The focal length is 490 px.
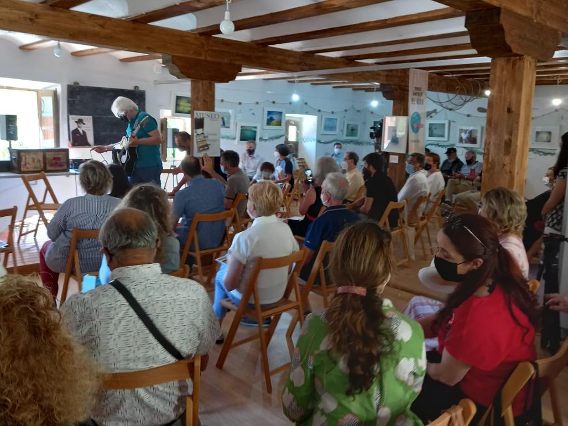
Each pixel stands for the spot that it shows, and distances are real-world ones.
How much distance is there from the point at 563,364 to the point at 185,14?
4545 mm

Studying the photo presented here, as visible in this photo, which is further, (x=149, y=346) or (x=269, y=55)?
(x=269, y=55)

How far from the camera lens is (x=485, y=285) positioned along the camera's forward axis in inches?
74.5

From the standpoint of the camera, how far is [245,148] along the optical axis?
9857 mm

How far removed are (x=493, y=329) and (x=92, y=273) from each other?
8.22 ft

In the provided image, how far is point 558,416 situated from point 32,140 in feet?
28.4

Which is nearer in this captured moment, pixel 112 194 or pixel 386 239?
pixel 386 239

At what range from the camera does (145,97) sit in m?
9.10

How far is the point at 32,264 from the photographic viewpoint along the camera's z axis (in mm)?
4853

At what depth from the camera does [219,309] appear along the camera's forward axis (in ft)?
10.2

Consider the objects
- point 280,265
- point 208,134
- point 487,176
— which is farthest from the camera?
point 208,134

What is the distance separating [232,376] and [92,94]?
6.86 meters

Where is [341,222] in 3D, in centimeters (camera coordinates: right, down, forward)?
(40, 6, 339)

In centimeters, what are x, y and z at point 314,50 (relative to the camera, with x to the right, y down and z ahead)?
(37, -198, 601)

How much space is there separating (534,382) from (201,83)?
4623 mm

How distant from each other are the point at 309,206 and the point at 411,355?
3.05 meters

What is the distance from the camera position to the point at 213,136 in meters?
5.55

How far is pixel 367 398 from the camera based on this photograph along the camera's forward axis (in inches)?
55.8

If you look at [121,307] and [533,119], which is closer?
[121,307]

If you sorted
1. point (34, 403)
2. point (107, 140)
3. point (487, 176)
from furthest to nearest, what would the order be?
point (107, 140), point (487, 176), point (34, 403)

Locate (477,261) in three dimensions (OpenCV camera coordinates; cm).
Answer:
(77, 19, 193)

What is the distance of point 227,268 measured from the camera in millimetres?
2962

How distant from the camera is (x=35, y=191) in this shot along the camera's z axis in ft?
23.3
